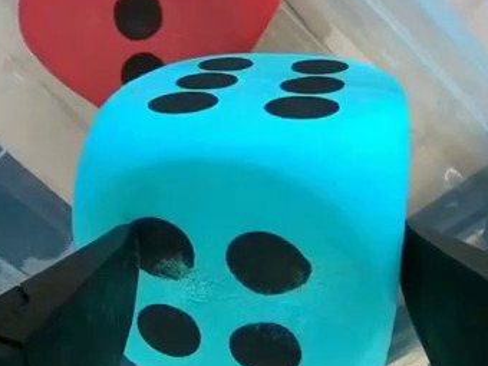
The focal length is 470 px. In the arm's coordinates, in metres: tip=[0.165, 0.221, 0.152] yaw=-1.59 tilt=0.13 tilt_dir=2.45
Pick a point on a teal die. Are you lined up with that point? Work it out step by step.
Teal die: pixel (243, 224)
Spot straight below the gripper: (278, 249)
Error right in the picture ≈ -0.007 m
Error up in the picture ≈ 0.011 m
Picture right, in the arm's axes = (cos(yaw), sin(yaw)) = (cos(-1.59), sin(-1.59)) = (-0.019, -1.000)
Picture up, in the arm's axes = (-sin(yaw), cos(yaw)) = (1.000, -0.019)
Move = error right × picture right + error up × picture up = -0.007 × (-0.019, -1.000) + 0.011 × (1.000, -0.019) = (0.011, 0.007) m
New position = tip + move = (0.165, 0.221) + (0.011, 0.007) = (0.176, 0.228) m
Distance to move = √(0.011² + 0.007²) = 0.013 m
Lined up (within 0.02 m)? 0.013 < 0.02, so yes
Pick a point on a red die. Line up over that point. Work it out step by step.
Red die: pixel (148, 7)
Spot straight below the gripper: (278, 249)
Error right in the picture ≈ -0.048 m
Error up in the picture ≈ 0.042 m
Picture right, in the arm's axes = (cos(yaw), sin(yaw)) = (cos(-1.59), sin(-1.59)) = (-0.019, -1.000)
Picture up, in the arm's axes = (-sin(yaw), cos(yaw)) = (1.000, -0.019)
Move = error right × picture right + error up × picture up = -0.048 × (-0.019, -1.000) + 0.042 × (1.000, -0.019) = (0.043, 0.047) m
New position = tip + move = (0.165, 0.221) + (0.043, 0.047) = (0.208, 0.268) m
Distance to move = √(0.043² + 0.047²) = 0.064 m
Lined up before the move (within 0.02 m)? 0.064 ≥ 0.02, so no
